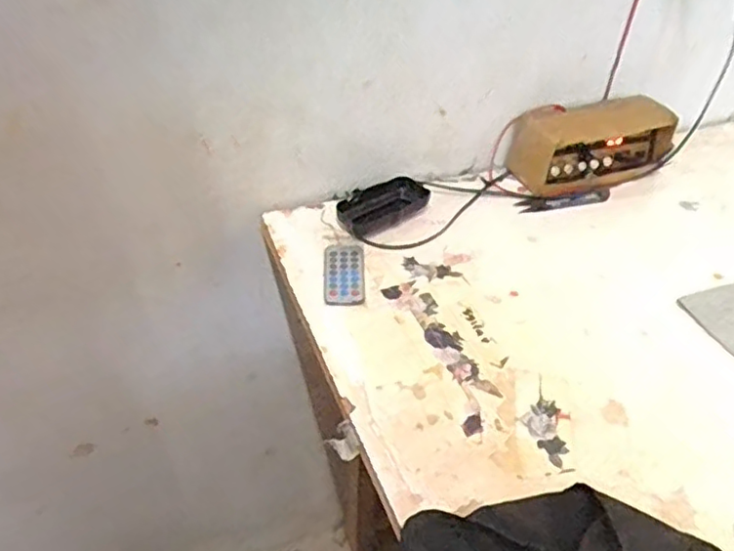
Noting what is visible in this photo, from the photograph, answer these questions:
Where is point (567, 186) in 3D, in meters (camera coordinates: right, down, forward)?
(0.237, -0.106, 0.760)

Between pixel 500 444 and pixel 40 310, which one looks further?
pixel 40 310

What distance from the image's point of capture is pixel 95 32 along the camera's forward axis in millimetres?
525

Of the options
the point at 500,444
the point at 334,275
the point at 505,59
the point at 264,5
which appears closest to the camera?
the point at 500,444

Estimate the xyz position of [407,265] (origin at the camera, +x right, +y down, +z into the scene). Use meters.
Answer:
(0.042, -0.011, 0.663)

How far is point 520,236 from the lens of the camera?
698 mm

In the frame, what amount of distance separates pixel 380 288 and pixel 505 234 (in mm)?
163

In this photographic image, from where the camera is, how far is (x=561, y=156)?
75.5 cm

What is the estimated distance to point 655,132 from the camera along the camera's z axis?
768 mm

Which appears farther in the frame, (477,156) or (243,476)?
(243,476)

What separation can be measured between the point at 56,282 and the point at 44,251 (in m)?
0.043

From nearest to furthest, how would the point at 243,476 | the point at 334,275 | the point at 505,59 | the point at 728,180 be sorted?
1. the point at 334,275
2. the point at 505,59
3. the point at 728,180
4. the point at 243,476

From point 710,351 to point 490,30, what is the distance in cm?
39.0

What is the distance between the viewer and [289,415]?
3.213 ft

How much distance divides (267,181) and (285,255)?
0.097 metres

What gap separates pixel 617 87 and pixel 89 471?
868 millimetres

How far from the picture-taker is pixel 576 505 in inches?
17.31

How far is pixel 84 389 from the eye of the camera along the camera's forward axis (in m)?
0.793

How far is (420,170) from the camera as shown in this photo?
2.522ft

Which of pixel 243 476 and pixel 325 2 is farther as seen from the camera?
pixel 243 476

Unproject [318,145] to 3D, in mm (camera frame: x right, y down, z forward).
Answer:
(-54, -145, 704)

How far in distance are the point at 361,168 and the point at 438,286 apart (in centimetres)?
18.2

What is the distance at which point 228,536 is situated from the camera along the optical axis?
1.133 m
